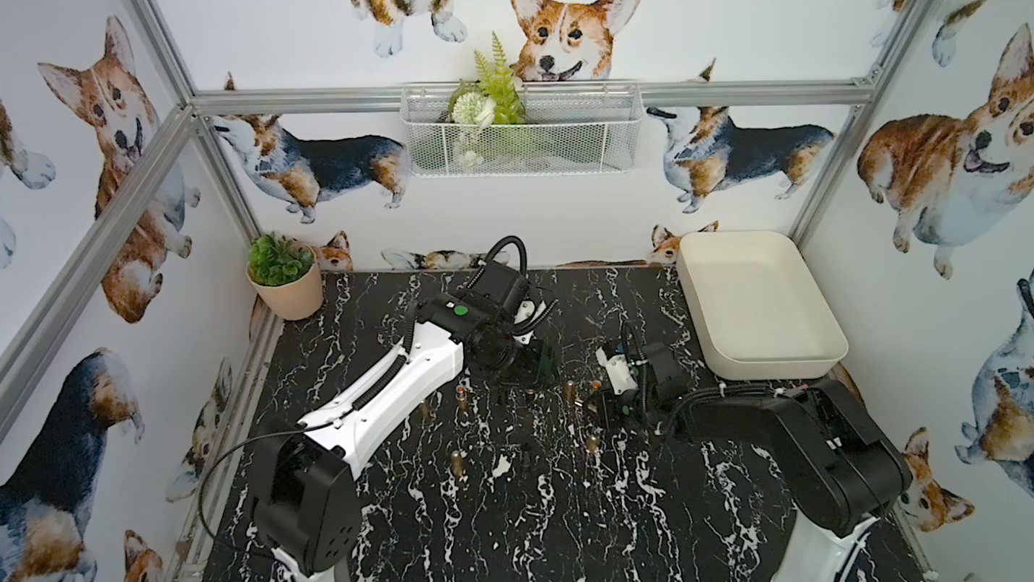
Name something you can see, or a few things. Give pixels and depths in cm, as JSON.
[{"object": "gold lipstick", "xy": [465, 409], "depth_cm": 101.1}, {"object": "white wire basket", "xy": [467, 127], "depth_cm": 85.9}, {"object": "potted green plant", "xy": [286, 271], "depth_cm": 105.1}, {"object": "fern and white flower", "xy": [486, 107], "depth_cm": 82.7}, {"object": "cream rectangular tray", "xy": [747, 290], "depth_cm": 110.6}]
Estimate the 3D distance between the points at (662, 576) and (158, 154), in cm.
100.6
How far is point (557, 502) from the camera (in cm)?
89.7
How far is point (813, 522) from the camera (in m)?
0.528
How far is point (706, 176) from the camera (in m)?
1.101
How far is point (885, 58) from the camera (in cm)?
90.3
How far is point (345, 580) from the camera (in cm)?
59.6
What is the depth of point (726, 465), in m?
0.934
